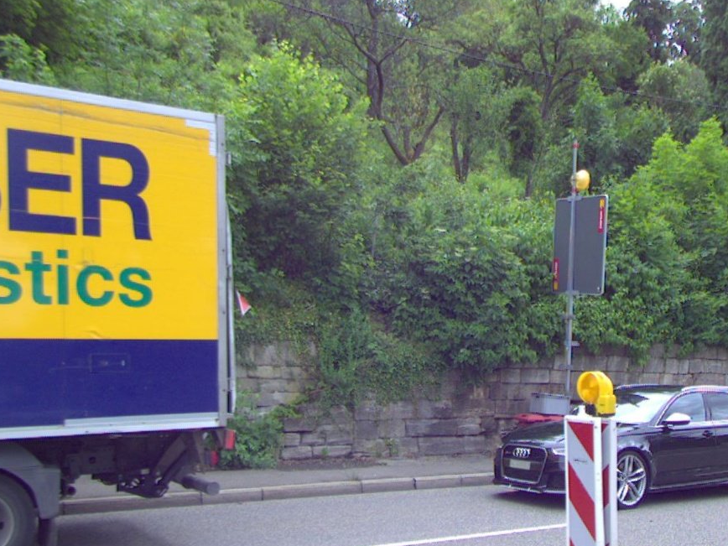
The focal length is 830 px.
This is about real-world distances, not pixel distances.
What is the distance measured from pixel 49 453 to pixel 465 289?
8.35 meters

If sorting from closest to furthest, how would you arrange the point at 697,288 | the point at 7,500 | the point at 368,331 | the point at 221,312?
the point at 7,500, the point at 221,312, the point at 368,331, the point at 697,288

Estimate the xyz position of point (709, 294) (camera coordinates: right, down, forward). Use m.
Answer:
(7.06, 0.42, 16.56)

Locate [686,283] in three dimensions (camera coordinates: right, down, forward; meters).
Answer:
(6.66, 0.20, 16.80)

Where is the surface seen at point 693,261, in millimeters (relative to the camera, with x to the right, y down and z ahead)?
(6981, -241, 17290)

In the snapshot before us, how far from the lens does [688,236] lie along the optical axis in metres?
17.9

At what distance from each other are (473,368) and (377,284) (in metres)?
2.21

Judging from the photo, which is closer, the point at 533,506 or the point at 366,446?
the point at 533,506

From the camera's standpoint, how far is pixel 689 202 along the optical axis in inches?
730

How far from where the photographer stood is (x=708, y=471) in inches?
419

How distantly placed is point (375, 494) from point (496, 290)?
455cm

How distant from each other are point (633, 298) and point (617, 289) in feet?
1.11

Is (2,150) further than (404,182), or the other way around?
(404,182)

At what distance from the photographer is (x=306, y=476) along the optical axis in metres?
10.4

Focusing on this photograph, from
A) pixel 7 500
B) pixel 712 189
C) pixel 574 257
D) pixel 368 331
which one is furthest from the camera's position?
pixel 712 189

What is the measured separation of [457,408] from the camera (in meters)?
13.9

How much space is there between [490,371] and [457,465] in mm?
2952

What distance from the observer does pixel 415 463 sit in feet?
38.8

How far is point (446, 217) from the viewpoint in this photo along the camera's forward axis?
580 inches

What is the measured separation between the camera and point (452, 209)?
565 inches

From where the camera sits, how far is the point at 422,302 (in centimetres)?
1393

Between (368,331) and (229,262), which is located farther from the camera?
(368,331)

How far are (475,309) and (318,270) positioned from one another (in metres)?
2.67
